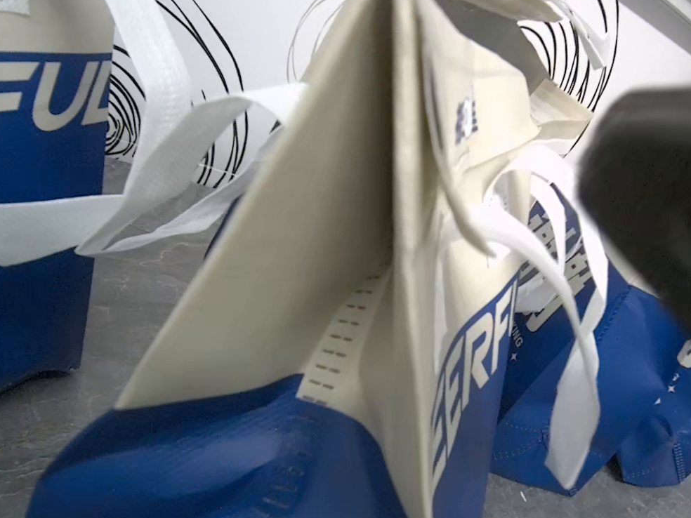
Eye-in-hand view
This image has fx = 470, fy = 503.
**Let me know the depth of the spot at (610, 50). Answer in mm. Answer in a sentence.**
The camera's distance to the spot at (610, 50) comes out to 631 millimeters.

**What's farther from the viewpoint: the spot at (678, 29) or the spot at (27, 342)? Answer in a sentence.**
For the spot at (678, 29) versus the spot at (27, 342), the deeper object is the spot at (678, 29).

**Give the 3D distance separating the spot at (605, 58) and the spot at (605, 219). Answer in mm. Answer in a sentence.**
Going straight from the spot at (605, 58) to the spot at (605, 219) covers 695 millimeters.

**what depth is the spot at (15, 58) at
Answer in mm. Answer in a sentence.**
Along the camera's viewing axis, the spot at (15, 58) is 203 millimeters out.

